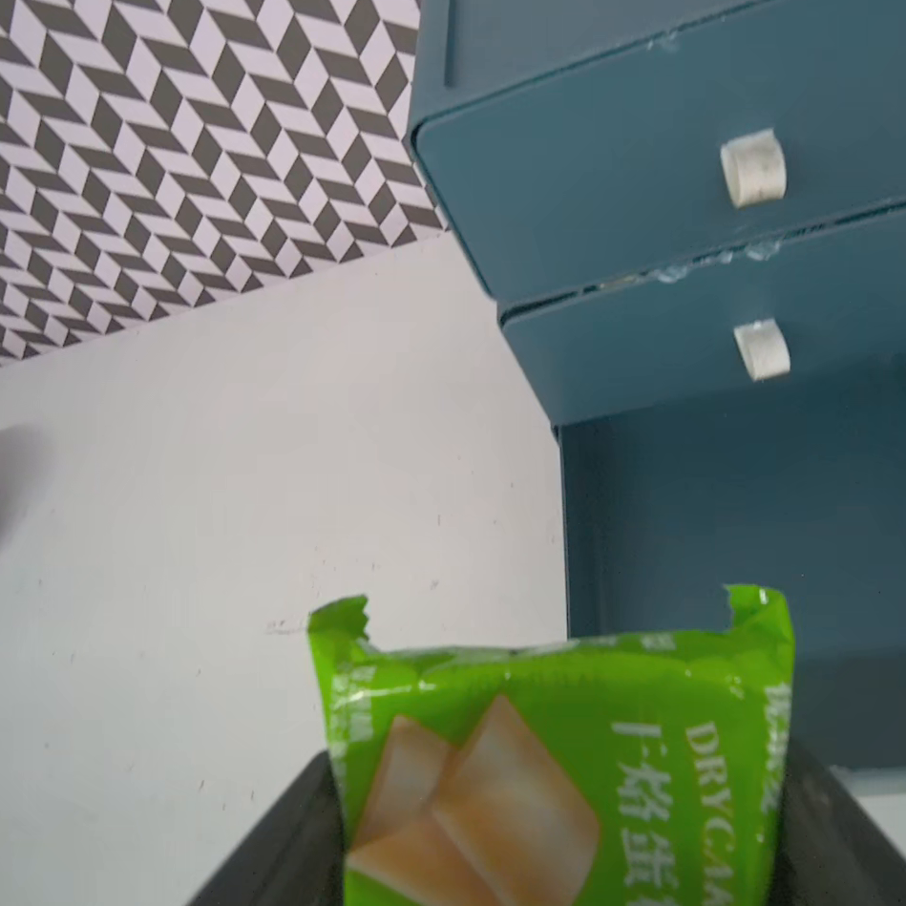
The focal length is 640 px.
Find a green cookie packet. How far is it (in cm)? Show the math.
Pixel: (562, 783)
Edges: (334, 778), (783, 764)
Size in pixels = sqrt((783 - 334)^2 + (778 - 764)^2) = 449 px
Physical size ≈ 5.1 cm
Depth = focal length * physical size / size in pixels = 640 * 5.1 / 449 = 7.3 cm
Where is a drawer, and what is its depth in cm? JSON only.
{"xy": [887, 282], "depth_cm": 24.1}
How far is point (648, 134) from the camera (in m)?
0.185
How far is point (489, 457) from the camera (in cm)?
39.0
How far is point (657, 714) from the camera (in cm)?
7.2
